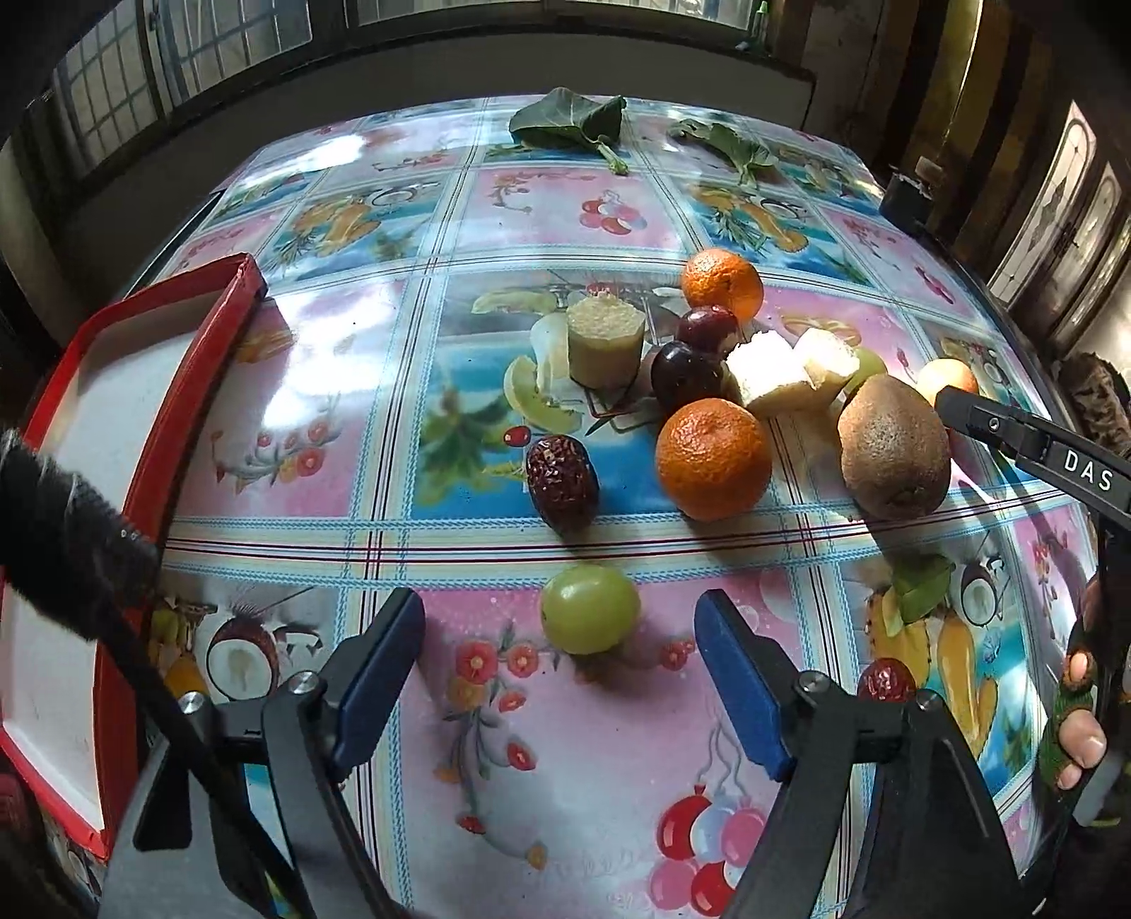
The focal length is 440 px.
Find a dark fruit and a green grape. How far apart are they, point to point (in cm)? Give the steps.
Dark fruit: at (563, 486), depth ≈ 12.3 cm
Green grape: at (591, 607), depth ≈ 10.3 cm
Gap across the image ≈ 3.0 cm
Depth gap = 12.3 - 10.3 = 2.0 cm
Straight-line distance = sqrt(gap across the image^2 + depth gap^2) = sqrt(3.0^2 + 2.0^2) = 3.6 cm
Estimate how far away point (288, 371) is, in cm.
16.4
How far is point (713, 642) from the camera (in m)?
0.10
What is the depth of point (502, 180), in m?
0.25
